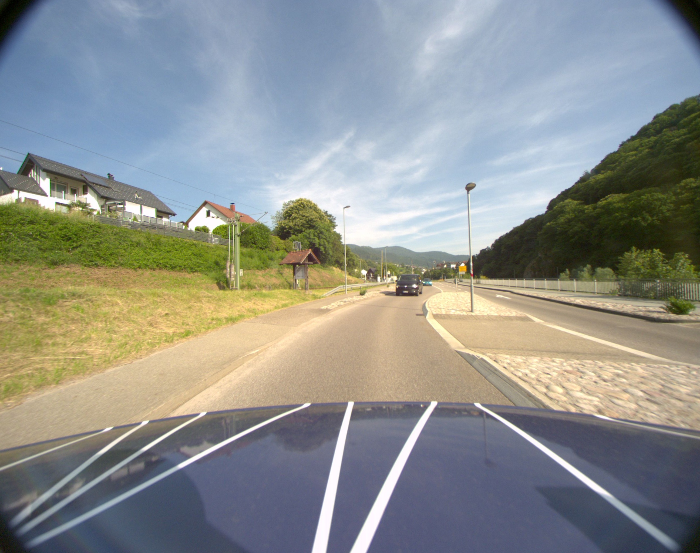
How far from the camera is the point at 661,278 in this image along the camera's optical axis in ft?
48.3

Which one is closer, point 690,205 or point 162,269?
point 162,269

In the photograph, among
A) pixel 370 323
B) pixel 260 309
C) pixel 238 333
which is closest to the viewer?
pixel 238 333

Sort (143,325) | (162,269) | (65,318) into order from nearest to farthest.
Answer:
(65,318) → (143,325) → (162,269)

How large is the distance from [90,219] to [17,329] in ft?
80.1

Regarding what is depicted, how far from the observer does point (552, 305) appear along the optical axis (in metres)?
14.8

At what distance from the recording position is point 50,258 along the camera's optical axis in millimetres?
15849

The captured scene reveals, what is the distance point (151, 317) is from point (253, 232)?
115 feet

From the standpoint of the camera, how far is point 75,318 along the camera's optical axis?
509 cm

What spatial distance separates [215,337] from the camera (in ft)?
21.4

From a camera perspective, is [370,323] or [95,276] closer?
[370,323]

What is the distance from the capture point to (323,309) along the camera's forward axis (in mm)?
11893

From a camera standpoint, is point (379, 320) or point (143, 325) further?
point (379, 320)

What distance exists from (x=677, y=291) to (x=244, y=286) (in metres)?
32.9

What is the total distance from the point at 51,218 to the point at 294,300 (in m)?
20.2

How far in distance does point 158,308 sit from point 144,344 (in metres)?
2.08

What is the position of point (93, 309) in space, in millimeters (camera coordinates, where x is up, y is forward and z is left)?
(-693, 5718, 6001)

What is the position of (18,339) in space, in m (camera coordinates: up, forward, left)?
(-1.00, 4.09, 5.54)

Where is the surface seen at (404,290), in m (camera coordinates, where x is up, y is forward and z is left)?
(-0.97, 21.62, -4.65)

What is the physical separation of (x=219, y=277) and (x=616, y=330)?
28209mm

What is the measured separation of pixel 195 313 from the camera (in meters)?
7.74

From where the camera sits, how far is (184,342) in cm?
565

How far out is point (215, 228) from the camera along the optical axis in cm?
4145
